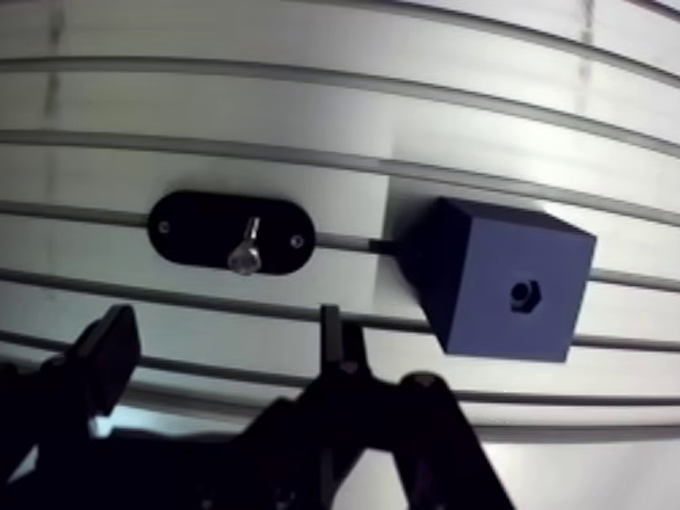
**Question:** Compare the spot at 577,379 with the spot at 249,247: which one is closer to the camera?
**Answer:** the spot at 249,247

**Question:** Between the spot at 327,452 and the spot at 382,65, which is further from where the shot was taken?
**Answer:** the spot at 382,65

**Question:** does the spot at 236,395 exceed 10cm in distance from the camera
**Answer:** yes

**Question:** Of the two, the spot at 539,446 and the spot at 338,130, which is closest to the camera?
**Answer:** the spot at 338,130

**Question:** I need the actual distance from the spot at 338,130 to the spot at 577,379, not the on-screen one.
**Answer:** 25.1cm

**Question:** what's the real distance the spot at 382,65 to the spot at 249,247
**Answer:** 13.4cm

